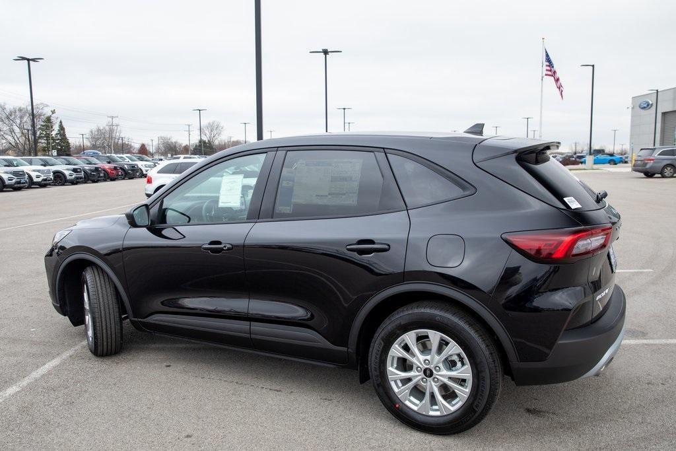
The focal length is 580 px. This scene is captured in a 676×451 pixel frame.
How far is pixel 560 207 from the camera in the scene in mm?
3066

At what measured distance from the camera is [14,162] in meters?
29.7

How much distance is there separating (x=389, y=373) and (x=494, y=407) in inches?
31.3

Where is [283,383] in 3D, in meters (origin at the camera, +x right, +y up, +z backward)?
(-0.38, -1.09, -4.02)

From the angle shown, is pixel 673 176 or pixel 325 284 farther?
pixel 673 176

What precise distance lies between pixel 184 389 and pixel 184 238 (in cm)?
102

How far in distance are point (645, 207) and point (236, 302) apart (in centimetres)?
1460

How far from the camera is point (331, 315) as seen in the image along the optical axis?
349 centimetres

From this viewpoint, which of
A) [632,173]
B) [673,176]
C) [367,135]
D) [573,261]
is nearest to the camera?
[573,261]

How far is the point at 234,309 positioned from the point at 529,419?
1959 mm

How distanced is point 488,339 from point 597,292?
2.17 ft

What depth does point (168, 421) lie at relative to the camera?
11.3 feet

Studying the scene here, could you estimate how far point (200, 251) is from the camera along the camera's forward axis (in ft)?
12.9

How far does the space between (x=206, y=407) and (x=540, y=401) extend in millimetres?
2116

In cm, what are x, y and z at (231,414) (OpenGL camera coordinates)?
(-65, -115, -354)

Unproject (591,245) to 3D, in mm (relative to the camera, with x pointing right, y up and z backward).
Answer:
(1333, -108, -3051)

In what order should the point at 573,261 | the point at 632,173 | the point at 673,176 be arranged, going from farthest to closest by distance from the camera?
the point at 632,173 > the point at 673,176 > the point at 573,261

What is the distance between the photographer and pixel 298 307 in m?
3.61

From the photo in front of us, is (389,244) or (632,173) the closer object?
(389,244)

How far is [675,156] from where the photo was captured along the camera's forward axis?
30172 millimetres

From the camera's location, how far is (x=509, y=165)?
3.22 meters

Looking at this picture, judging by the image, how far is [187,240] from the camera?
4.00m

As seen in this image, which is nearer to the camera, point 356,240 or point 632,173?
point 356,240
